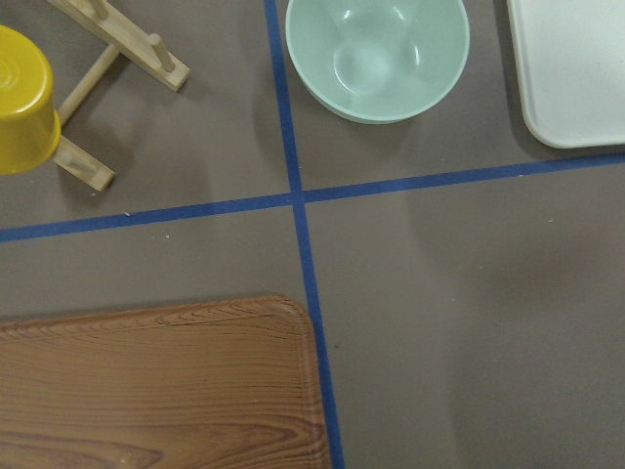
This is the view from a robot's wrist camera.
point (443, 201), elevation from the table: 0.00 m
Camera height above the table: 0.37 m
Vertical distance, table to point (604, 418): 0.00 m
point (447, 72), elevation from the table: 0.05 m
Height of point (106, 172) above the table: 0.02 m
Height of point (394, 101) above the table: 0.02 m
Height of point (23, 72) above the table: 0.10 m
